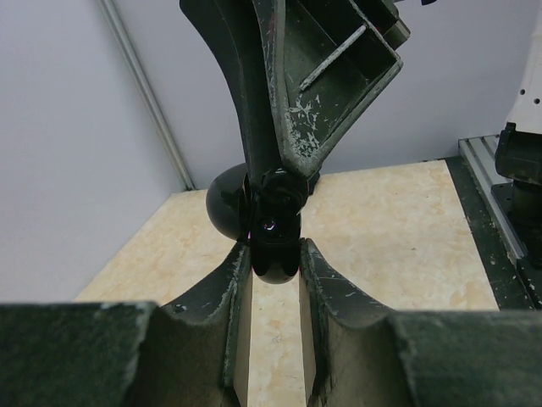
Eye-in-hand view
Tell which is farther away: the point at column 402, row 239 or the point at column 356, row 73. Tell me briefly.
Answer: That's the point at column 402, row 239.
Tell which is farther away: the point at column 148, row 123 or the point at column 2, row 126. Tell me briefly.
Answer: That's the point at column 148, row 123.
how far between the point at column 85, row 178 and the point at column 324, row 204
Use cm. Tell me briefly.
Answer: Estimated: 49.9 cm.
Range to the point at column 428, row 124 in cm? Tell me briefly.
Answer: Roughly 74.1 cm from the viewpoint.
